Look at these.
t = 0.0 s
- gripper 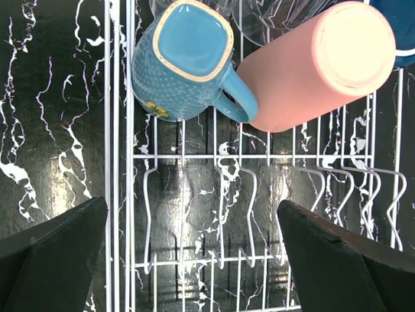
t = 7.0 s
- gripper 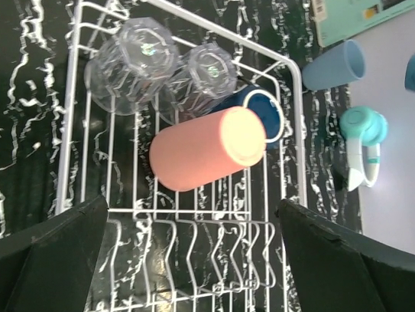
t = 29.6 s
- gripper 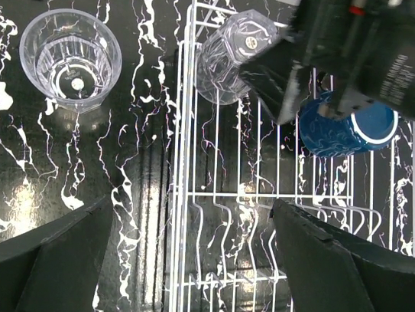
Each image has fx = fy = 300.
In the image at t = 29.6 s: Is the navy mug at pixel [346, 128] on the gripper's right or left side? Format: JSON {"estimate": "right"}
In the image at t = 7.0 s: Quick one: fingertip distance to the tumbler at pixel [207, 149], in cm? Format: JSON {"estimate_cm": 14.7}
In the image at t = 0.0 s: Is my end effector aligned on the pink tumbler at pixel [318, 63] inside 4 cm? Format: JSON {"estimate": false}
